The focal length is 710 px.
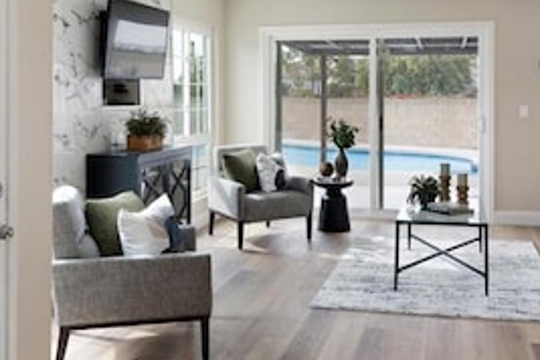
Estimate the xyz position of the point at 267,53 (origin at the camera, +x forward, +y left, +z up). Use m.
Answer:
(7.83, 0.01, 1.40)

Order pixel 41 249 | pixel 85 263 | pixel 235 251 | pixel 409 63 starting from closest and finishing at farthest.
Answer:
pixel 41 249 < pixel 85 263 < pixel 235 251 < pixel 409 63

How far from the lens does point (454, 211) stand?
4.81 metres

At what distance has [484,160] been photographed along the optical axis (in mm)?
7245

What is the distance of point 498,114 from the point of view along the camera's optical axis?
23.5 feet

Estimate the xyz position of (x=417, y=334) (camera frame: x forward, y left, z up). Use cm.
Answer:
(391, -82, -85)

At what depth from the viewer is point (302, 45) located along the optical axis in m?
7.75

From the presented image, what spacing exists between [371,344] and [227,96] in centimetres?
473

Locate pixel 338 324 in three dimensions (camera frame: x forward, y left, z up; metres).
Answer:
(4.10, -0.40, -0.82)

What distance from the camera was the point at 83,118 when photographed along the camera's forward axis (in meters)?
5.31

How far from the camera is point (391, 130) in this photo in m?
7.58

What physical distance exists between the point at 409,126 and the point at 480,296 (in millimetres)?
3250

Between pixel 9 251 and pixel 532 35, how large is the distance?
19.5ft

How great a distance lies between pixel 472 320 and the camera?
13.5ft

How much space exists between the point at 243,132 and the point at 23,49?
5485mm

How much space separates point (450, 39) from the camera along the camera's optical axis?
727 centimetres

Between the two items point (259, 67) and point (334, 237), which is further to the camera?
point (259, 67)

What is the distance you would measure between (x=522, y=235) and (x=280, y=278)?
8.94ft

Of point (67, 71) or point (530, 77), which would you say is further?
point (530, 77)

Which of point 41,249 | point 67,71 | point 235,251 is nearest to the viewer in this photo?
point 41,249

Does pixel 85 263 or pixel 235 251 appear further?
pixel 235 251

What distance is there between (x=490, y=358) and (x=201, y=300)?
146 centimetres

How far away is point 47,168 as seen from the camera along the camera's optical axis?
9.24 feet
